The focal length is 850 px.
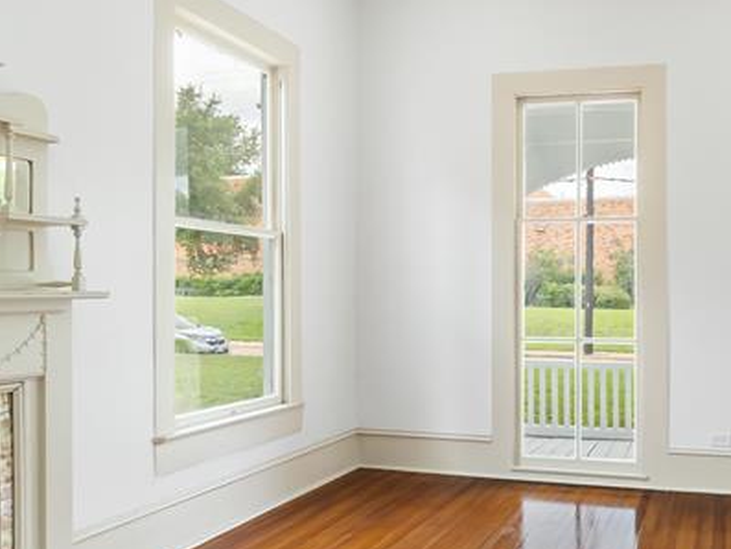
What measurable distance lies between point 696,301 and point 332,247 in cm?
220

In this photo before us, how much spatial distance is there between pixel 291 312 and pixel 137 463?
4.65 feet

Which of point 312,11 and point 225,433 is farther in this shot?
point 312,11

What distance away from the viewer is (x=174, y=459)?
12.3 feet

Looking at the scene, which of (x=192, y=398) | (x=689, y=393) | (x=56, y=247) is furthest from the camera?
(x=689, y=393)

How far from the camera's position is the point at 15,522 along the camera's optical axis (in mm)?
2864

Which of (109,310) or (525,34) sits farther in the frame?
(525,34)

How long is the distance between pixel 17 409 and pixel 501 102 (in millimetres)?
3384

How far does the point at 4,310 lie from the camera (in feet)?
9.28

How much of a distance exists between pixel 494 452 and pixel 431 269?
3.95ft

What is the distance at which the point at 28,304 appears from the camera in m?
2.90

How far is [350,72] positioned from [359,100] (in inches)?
7.8

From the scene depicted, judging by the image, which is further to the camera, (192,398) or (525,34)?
(525,34)

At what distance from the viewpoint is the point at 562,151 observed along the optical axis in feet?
17.0

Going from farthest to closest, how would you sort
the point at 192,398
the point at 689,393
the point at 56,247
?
the point at 689,393, the point at 192,398, the point at 56,247

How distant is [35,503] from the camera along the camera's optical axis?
292 cm

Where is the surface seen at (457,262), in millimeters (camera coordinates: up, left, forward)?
(72, -601, 5285)

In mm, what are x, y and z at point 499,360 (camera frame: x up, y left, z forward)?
(-533, -850, 5152)

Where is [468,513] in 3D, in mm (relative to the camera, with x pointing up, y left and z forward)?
(-1255, -558, 4380)

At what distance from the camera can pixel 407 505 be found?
455 centimetres

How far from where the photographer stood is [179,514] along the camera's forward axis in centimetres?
379

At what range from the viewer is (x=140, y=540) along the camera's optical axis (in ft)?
11.7

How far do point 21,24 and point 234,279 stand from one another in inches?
65.3
